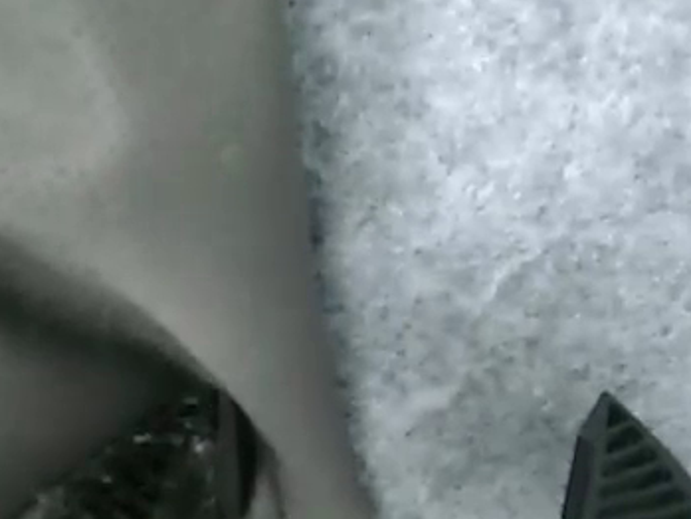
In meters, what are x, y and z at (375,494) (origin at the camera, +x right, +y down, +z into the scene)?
(0.004, 0.034, 0.129)

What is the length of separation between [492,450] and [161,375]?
0.048 meters

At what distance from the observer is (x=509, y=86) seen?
109 mm

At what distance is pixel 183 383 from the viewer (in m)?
0.129

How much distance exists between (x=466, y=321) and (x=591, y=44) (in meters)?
0.037

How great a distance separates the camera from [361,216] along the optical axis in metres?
0.114

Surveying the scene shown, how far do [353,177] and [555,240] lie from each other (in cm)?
2.7

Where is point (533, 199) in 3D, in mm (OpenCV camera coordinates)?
(23, -7, 113)

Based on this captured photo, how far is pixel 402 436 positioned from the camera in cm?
12.5

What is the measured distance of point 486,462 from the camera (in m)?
0.126

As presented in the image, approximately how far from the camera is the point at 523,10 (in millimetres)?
106

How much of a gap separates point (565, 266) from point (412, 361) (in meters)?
0.023

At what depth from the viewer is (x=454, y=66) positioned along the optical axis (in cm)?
10.8

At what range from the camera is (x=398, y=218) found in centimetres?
11.4

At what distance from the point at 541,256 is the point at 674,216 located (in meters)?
0.016

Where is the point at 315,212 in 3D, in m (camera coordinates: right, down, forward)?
(-0.004, -0.006, 0.113)

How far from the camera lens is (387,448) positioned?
0.126 m
